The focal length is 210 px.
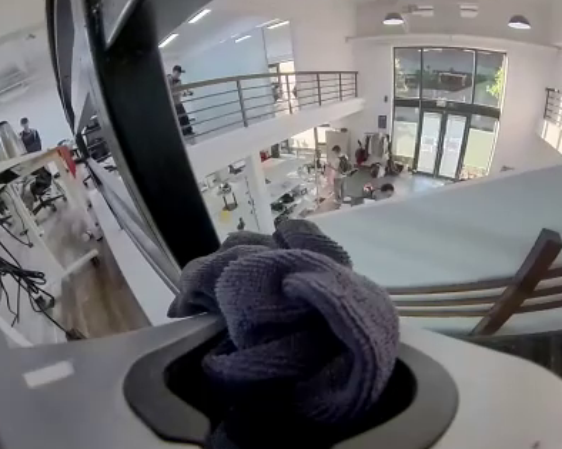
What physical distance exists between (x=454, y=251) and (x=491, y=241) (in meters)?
0.27

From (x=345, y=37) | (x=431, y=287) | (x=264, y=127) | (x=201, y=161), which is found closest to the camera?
(x=431, y=287)

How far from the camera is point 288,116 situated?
3.73 metres

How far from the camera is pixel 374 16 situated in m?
4.00

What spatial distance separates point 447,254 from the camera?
52.09 inches

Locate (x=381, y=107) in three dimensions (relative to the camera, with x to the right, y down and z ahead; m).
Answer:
(3.038, -3.546, 5.629)

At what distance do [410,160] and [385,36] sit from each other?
12.480ft

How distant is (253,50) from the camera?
422.5cm

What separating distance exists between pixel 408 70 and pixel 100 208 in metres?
7.32

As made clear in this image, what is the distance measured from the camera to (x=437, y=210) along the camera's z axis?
1.23 m

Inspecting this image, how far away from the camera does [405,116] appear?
17.949 ft

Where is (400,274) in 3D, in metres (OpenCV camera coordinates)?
(1.015, 0.439, 1.684)

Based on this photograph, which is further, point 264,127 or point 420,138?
point 420,138

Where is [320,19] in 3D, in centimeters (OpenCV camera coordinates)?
(84.2, -469.0, 368.7)

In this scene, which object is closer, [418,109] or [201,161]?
[201,161]

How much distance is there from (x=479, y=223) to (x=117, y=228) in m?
2.29

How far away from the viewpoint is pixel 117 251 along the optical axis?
1.00 metres

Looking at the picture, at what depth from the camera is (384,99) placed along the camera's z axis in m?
5.44

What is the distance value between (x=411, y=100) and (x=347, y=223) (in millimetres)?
5872

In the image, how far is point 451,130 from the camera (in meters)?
4.85

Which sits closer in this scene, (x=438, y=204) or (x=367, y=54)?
(x=438, y=204)

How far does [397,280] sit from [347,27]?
654.1cm

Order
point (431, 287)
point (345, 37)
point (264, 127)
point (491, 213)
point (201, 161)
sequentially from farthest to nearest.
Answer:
point (345, 37) > point (264, 127) > point (201, 161) > point (431, 287) > point (491, 213)
